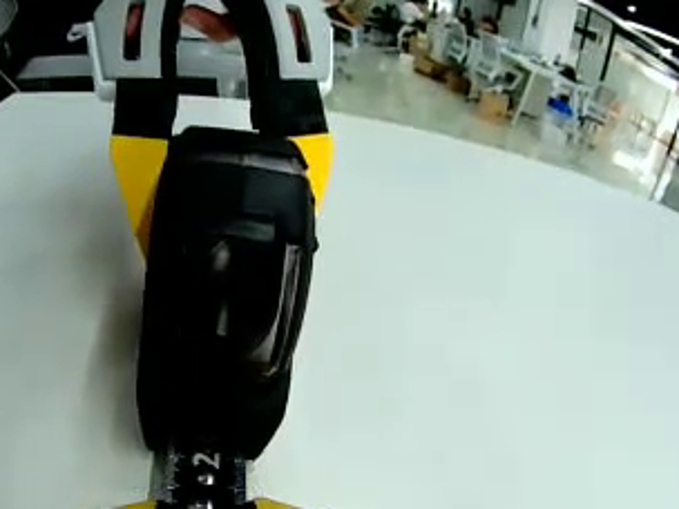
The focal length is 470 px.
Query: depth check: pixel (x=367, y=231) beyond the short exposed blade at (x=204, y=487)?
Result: Yes.
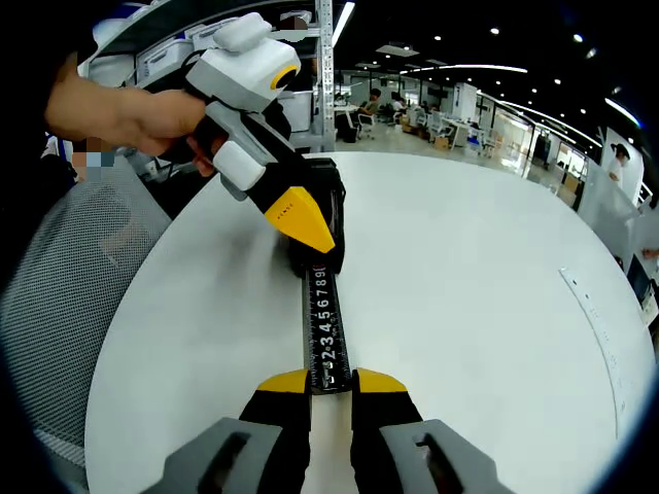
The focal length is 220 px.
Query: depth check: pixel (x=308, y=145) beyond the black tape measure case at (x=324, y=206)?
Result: Yes.
